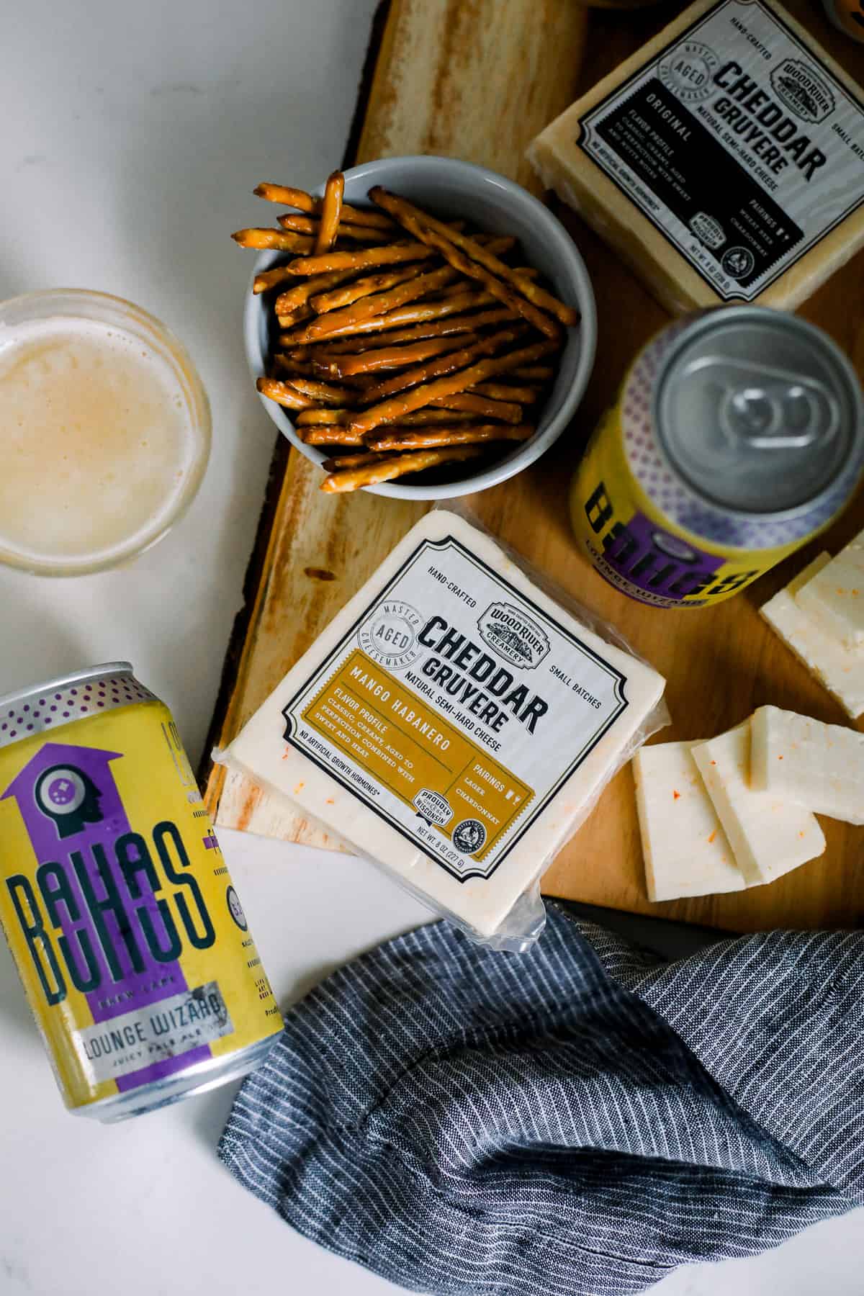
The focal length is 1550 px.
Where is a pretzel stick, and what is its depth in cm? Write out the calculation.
Position in the image: (395, 319)
Opposite edges: (284, 340), (491, 298)
Apparent span = sqrt((491 - 284)**2 + (340 - 298)**2) = 211 px
Real span ~ 5.9 cm
Distance = focal length * real span / apparent span = 1550 * 5.9 / 211 = 43.3 cm
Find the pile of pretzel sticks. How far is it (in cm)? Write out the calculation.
Position in the image: (402, 335)
Opposite edges: (238, 231), (534, 430)
Apparent span = sqrt((534 - 238)**2 + (430 - 231)**2) = 357 px
Real span ~ 9.9 cm
Distance = focal length * real span / apparent span = 1550 * 9.9 / 357 = 43.0 cm
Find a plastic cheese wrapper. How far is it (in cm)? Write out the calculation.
Position in the image: (455, 726)
Opposite edges: (412, 889), (502, 547)
Apparent span = sqrt((502 - 412)**2 + (889 - 547)**2) = 354 px
Real span ~ 9.7 cm
Distance = focal length * real span / apparent span = 1550 * 9.7 / 354 = 42.5 cm
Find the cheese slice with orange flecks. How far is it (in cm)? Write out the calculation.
Position in the image: (755, 811)
Opposite edges: (709, 739), (792, 868)
Apparent span = sqrt((792 - 709)**2 + (868 - 739)**2) = 153 px
Real span ~ 4.6 cm
Distance = focal length * real span / apparent span = 1550 * 4.6 / 153 = 46.6 cm
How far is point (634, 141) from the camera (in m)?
0.436
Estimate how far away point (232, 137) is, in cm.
50.4
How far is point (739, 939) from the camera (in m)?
0.468
